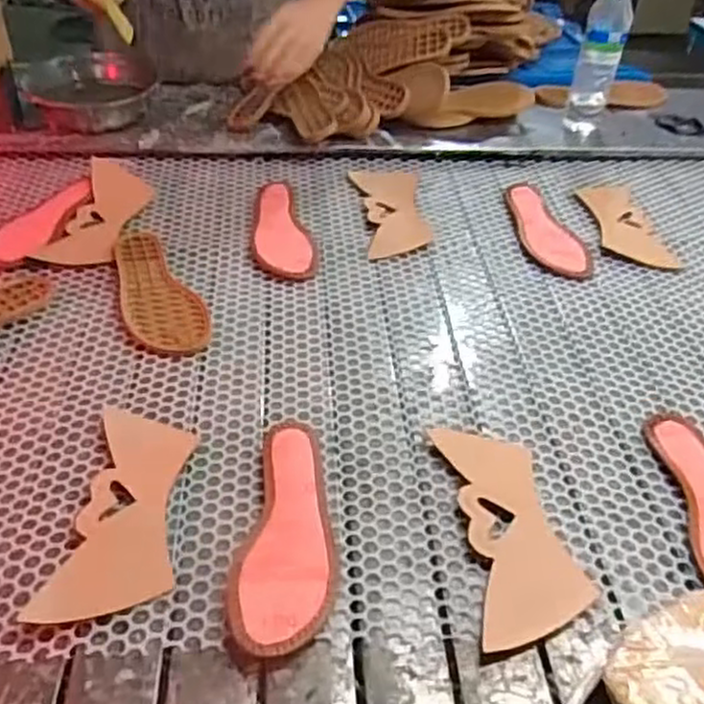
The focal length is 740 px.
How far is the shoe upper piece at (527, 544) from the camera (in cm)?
60.8
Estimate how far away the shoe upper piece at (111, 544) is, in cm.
60.6
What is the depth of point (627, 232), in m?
0.988
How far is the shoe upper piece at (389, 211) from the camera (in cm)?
99.0
